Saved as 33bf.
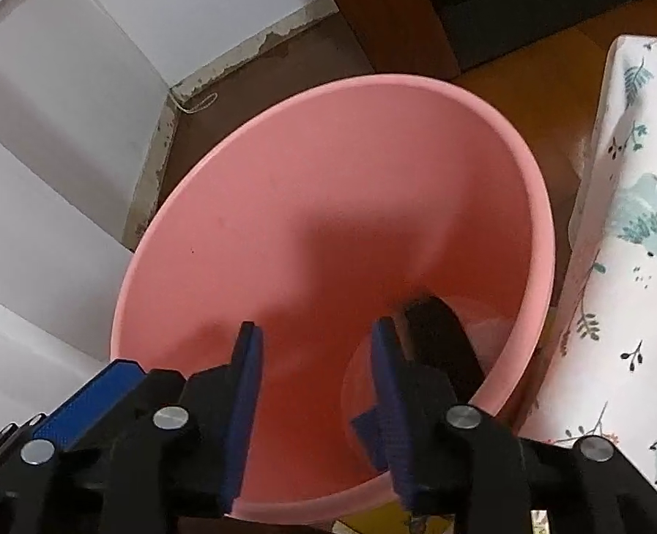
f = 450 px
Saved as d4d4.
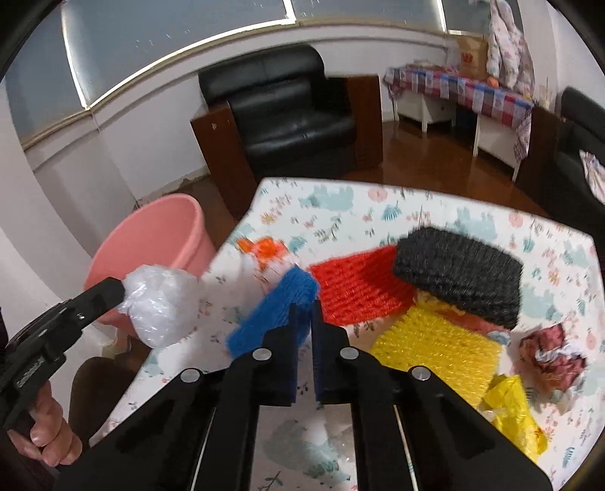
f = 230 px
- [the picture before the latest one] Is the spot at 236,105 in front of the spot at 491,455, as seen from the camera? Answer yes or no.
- No.
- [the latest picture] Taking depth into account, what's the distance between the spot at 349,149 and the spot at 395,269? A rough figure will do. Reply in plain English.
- Estimated: 44 in.
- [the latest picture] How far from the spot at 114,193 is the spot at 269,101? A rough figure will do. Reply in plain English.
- Around 49 in.
